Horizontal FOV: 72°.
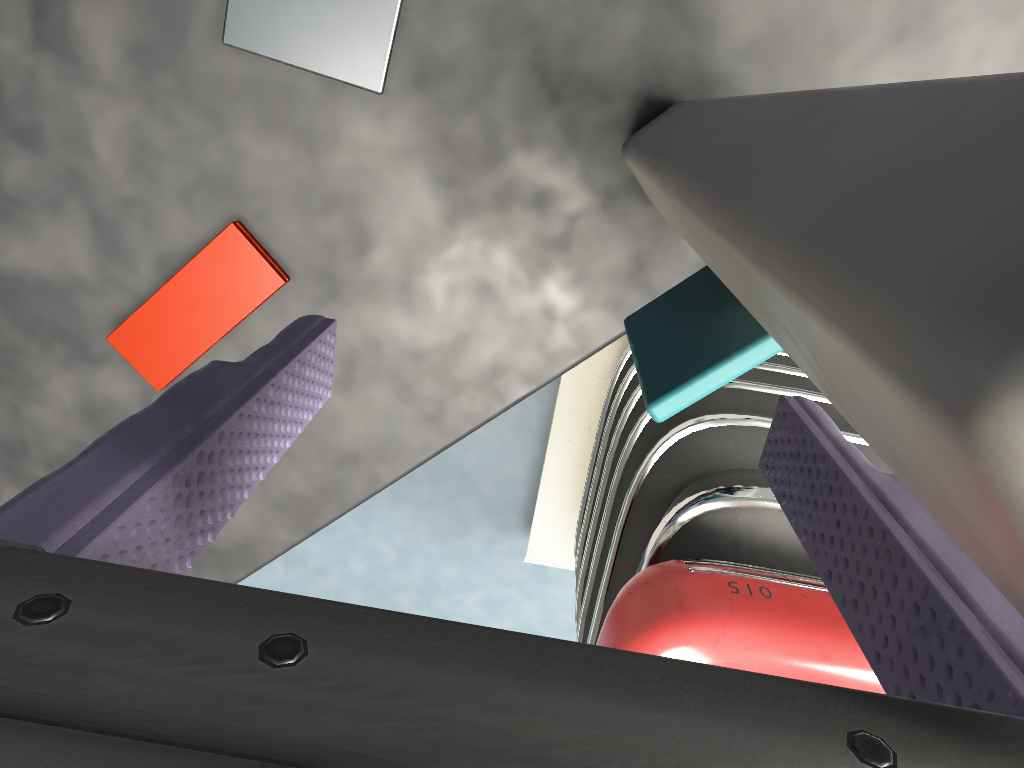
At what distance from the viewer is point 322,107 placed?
0.436 m

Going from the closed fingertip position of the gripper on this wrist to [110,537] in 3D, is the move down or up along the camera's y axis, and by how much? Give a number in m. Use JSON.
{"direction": "down", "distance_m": 0.019}

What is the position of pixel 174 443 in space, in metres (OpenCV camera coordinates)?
(-0.059, 0.010, 0.123)

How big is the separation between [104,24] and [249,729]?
496mm

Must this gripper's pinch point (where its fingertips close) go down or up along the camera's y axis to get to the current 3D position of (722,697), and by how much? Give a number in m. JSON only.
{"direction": "down", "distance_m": 0.029}

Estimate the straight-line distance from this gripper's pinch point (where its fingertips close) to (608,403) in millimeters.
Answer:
896

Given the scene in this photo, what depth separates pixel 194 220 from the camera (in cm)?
46.7

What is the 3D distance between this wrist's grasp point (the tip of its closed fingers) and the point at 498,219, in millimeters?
268

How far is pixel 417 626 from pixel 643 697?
2.4 centimetres

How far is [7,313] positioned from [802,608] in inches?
25.35

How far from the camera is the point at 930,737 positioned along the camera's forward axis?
72mm

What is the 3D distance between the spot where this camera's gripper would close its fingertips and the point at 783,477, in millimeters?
68

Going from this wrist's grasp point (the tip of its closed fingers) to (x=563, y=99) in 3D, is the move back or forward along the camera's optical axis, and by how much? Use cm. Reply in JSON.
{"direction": "forward", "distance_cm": 21.6}

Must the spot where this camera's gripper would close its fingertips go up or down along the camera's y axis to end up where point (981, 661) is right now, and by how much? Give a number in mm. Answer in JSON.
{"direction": "down", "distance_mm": 38}

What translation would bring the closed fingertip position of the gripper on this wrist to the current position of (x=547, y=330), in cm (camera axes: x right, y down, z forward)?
(1.2, -3.9, 26.8)

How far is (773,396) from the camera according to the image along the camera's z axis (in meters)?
0.808

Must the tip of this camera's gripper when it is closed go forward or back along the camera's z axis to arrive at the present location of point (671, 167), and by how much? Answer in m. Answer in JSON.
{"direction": "forward", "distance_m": 0.027}

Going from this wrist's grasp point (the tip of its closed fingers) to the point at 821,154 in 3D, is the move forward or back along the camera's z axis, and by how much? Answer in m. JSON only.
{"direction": "back", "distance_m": 0.075}

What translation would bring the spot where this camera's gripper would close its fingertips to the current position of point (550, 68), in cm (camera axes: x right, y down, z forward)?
(1.1, -18.9, 21.0)

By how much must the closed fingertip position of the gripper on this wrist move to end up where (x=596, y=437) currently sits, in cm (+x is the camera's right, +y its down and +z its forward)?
(12.2, 8.1, 90.8)
